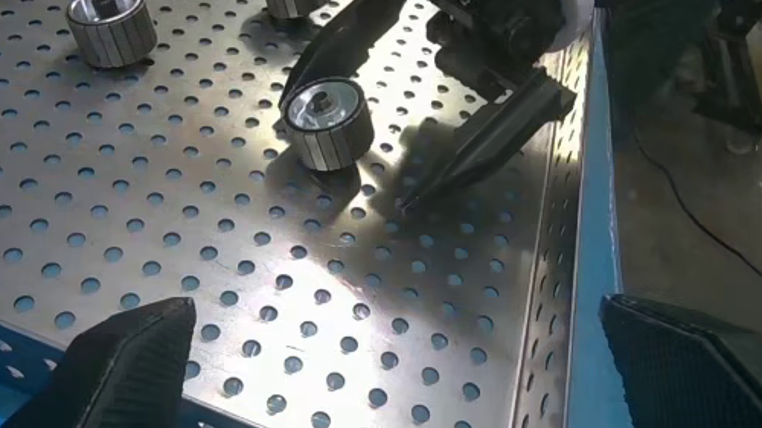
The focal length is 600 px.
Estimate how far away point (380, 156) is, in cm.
27.0
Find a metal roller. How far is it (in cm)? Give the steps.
Position in the image: (108, 17)
Endpoints: (75, 39), (148, 13)
Apparent size = √((148 - 75)² + (39 - 13)²) = 77 px
True size ≈ 3.5 cm
Depth = focal length × true size / apparent size = 600 × 3.5 / 77 = 27.3 cm
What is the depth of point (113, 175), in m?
0.238
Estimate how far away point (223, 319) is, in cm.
20.5
